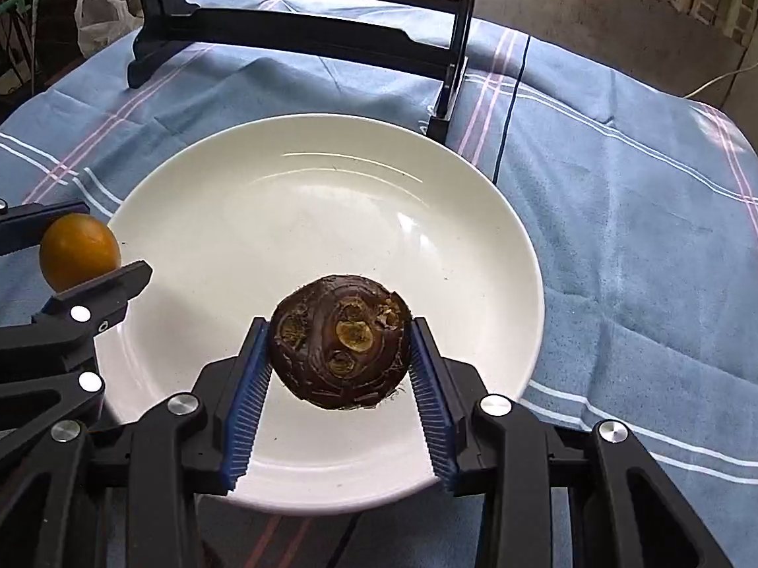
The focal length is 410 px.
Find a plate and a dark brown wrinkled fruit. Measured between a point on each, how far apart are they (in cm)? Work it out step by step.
Plate: pixel (266, 207), depth ≈ 27.1 cm
Dark brown wrinkled fruit: pixel (340, 337), depth ≈ 10.6 cm
Gap across the image ≈ 6.6 cm
Depth gap = 27.1 − 10.6 = 16.5 cm
Distance = √(gap across the image² + depth gap²) = √(6.6² + 16.5²) = 17.8 cm
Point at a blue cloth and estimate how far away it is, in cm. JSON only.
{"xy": [648, 207], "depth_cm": 28.4}
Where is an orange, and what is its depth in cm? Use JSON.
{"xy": [80, 248], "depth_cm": 13.7}
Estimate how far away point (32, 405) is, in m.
0.078
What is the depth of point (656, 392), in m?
0.183
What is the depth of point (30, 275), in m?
0.229
